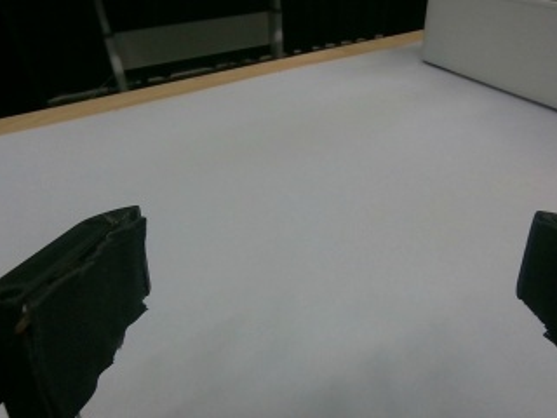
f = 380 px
Prompt: What's the depth to the surface at (298, 385) in mm? A rough figure will do.
Response: 167 mm

Prompt: What's the camera depth reading for the surface at (324, 108) in mm? A rough figure will do.
Response: 384 mm

Prompt: Compute the depth difference, the surface at (517, 79) minus the surface at (376, 201). (Unit: mm) A rough figure will do.
Response: 120 mm

Prompt: Which is farther from the spot the photo was taken from, the surface at (423, 159) or the surface at (234, 314)?
Response: the surface at (423, 159)

Prompt: How far apart, point to point, are the surface at (324, 108) and the surface at (234, 314) in mm? A rough figure will do.
Response: 254 mm

